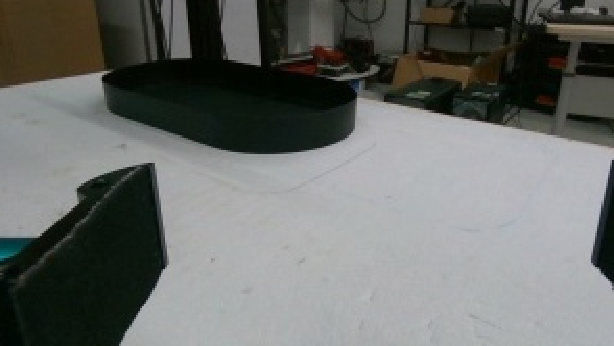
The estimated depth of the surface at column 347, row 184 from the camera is 30.8 centimeters.
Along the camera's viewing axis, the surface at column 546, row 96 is 254.8 centimeters out.
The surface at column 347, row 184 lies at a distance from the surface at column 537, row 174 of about 14.0 centimeters.
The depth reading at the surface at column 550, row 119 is 248.3 centimeters.
